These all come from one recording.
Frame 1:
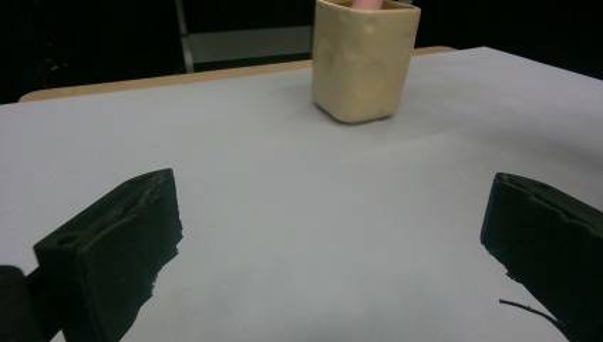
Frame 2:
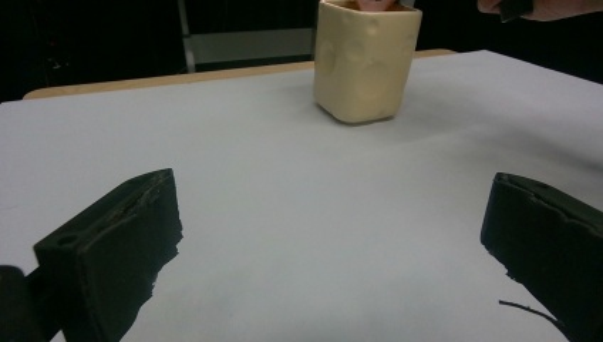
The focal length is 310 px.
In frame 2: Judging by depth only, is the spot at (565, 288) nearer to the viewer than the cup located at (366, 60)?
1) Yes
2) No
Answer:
1
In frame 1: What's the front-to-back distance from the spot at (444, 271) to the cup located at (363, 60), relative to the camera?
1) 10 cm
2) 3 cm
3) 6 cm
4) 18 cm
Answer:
1
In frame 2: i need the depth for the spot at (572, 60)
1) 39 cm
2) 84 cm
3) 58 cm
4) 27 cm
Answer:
2
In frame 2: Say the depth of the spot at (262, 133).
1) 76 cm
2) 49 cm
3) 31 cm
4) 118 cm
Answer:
3
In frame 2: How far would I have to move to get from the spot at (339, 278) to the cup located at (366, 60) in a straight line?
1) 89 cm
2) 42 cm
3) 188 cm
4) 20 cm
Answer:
4
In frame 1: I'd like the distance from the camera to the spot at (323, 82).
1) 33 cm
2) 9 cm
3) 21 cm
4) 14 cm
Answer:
1
